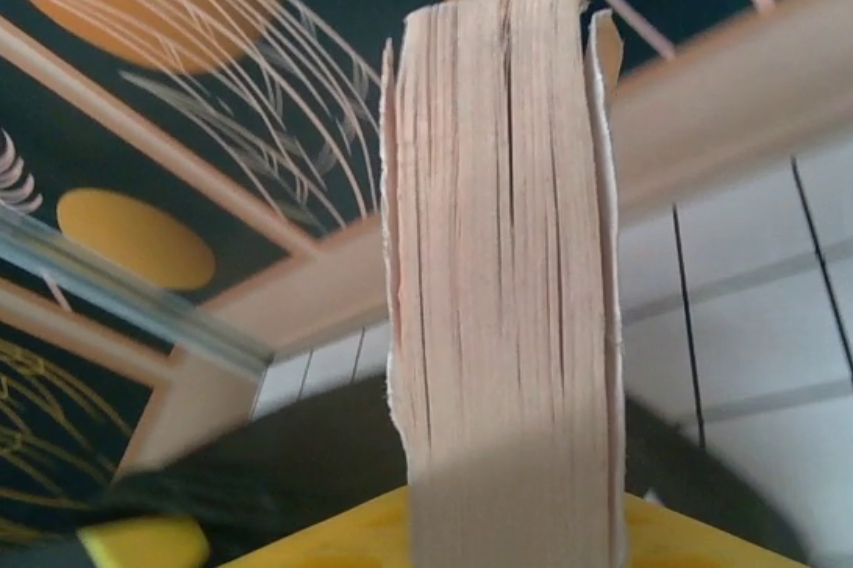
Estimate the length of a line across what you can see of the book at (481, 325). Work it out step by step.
Real size ≈ 2.3 cm
Opposite edges: (392, 330), (618, 319)
Apparent size = √((618 − 392)² + (330 − 319)²) = 226 px
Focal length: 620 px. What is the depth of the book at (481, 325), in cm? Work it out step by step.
Depth = focal length × real size / apparent size = 620 × 2.3 / 226 = 6.3 cm
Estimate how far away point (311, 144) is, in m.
0.575
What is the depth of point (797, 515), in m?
0.358
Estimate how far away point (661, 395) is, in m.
0.455
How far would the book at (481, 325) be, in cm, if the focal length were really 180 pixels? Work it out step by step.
Depth = focal length × real size / apparent size = 180 × 2.3 / 226 = 1.8 cm
